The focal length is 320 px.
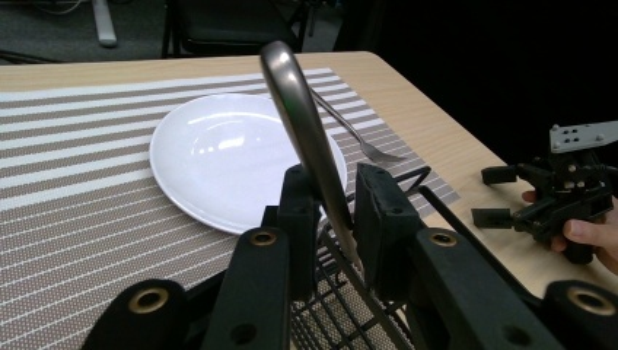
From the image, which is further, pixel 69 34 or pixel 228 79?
pixel 69 34

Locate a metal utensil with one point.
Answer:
[303,124]

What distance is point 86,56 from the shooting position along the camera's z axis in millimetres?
1391

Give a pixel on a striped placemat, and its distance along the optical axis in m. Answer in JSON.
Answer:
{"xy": [72, 181], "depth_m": 0.270}

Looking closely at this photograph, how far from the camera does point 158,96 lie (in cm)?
37.2

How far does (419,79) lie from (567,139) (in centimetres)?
92.3

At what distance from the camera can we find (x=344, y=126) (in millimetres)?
438

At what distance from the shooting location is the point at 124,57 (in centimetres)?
144.9

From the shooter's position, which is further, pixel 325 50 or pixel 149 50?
pixel 325 50

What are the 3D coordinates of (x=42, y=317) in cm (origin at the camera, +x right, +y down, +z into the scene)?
(-17.1, 9.1, 20.2)

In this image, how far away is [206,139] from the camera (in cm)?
34.0

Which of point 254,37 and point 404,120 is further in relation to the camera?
point 254,37

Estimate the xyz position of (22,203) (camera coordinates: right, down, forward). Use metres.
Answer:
(-0.224, 0.022, 0.246)

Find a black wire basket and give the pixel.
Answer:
(343, 312)

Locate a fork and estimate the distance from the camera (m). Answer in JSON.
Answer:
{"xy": [350, 131], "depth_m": 0.432}

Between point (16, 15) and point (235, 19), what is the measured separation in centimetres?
118.7

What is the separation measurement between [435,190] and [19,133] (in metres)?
0.443

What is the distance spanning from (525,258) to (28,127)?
1.752 feet

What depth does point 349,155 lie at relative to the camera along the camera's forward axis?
39.7cm

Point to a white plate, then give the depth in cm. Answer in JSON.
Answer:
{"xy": [219, 153], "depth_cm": 33.3}

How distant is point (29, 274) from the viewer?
0.215 m

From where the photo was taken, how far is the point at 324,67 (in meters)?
0.538
